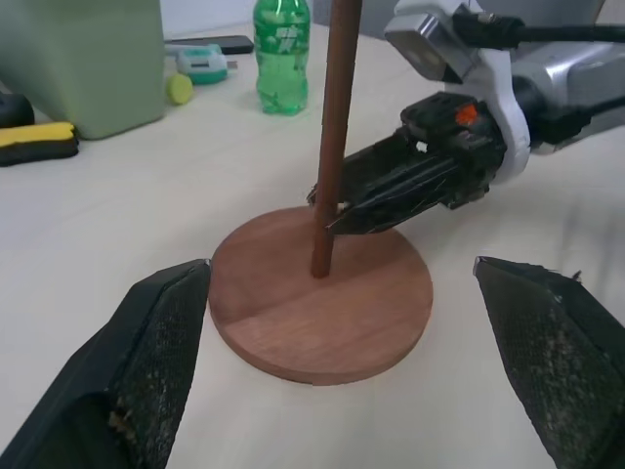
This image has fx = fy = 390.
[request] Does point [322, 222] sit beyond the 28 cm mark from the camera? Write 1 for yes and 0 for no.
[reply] 0
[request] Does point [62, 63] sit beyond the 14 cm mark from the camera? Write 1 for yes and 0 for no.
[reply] 1
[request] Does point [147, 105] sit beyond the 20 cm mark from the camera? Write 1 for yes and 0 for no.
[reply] 1
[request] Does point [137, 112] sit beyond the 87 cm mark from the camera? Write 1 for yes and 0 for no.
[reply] 0
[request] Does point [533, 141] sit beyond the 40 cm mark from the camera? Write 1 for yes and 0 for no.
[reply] 0
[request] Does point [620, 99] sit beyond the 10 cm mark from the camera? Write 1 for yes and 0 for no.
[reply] 1
